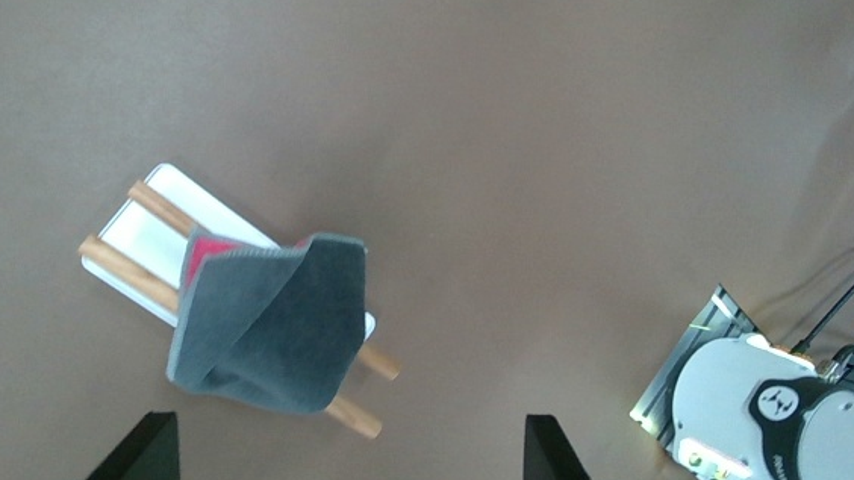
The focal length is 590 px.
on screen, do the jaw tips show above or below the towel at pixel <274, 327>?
below
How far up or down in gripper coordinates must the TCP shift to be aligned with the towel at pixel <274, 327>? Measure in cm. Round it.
down 4
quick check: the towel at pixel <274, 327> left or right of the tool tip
left
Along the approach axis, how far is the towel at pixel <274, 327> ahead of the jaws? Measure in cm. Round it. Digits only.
23
